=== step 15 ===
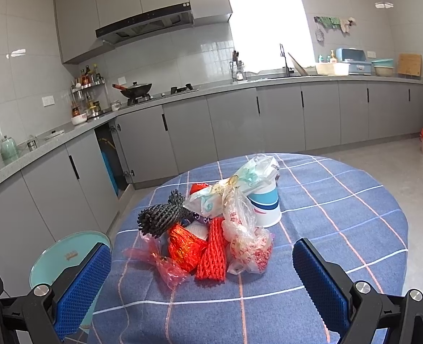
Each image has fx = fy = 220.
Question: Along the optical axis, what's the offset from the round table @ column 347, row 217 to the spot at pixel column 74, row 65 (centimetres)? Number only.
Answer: 164

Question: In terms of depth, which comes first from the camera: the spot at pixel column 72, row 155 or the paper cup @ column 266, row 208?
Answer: paper cup @ column 266, row 208

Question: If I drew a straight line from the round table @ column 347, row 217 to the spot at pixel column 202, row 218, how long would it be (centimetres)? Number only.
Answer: 27

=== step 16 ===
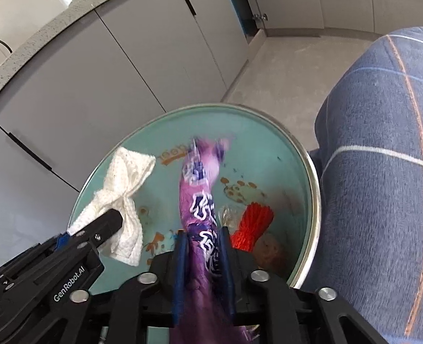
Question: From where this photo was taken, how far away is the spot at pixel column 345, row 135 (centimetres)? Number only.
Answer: 12

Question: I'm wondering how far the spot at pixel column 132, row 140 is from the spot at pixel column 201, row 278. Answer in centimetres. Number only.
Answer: 18

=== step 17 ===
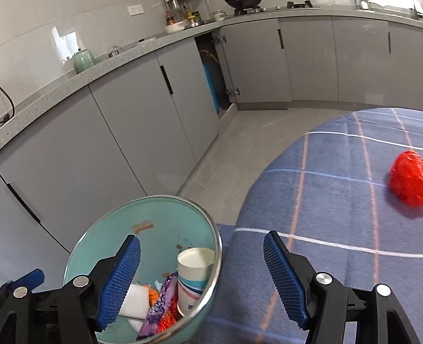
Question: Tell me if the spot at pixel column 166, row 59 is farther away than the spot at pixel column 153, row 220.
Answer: yep

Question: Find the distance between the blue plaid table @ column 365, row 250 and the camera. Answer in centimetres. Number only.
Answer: 16

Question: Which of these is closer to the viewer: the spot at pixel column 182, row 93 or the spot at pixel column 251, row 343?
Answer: spot at pixel column 251, row 343

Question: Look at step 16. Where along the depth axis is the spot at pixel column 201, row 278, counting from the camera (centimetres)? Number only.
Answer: 10

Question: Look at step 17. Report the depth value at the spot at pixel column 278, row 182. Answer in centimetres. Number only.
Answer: 25

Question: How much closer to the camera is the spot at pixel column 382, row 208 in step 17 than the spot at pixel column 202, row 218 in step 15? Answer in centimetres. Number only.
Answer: 21

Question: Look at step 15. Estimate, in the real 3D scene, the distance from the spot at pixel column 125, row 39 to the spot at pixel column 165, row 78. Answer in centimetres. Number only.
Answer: 66

